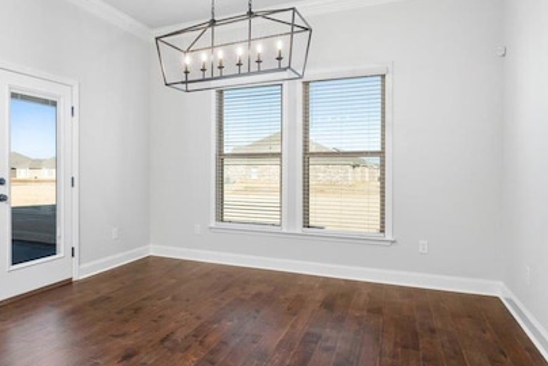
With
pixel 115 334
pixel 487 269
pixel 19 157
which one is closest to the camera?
pixel 115 334

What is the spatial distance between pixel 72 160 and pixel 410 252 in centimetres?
374

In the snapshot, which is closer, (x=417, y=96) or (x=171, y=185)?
(x=417, y=96)

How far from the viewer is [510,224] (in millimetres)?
3668

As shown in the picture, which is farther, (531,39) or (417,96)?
(417,96)

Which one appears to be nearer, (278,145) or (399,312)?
(399,312)

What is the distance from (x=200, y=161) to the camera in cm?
500

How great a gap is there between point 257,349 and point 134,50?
404 cm

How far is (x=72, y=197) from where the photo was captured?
391 centimetres

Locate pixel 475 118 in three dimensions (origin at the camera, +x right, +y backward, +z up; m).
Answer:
(1.94, -3.95, 0.63)

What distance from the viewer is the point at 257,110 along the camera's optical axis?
4817 mm

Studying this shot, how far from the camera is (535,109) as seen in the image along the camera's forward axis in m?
2.99

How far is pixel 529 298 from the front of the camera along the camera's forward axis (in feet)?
10.2

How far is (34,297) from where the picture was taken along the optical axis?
11.2ft

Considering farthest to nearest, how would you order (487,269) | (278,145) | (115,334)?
(278,145) > (487,269) > (115,334)

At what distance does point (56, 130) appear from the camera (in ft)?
12.2

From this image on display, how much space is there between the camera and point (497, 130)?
389 cm

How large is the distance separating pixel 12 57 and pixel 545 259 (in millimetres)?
4534

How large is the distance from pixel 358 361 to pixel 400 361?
0.88ft

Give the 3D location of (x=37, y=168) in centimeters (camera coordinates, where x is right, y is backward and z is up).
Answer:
(-235, -351, 14)

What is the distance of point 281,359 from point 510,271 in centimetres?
237

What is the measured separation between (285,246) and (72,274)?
7.99 feet

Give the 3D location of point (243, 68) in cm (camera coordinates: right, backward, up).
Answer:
(-41, -471, 144)
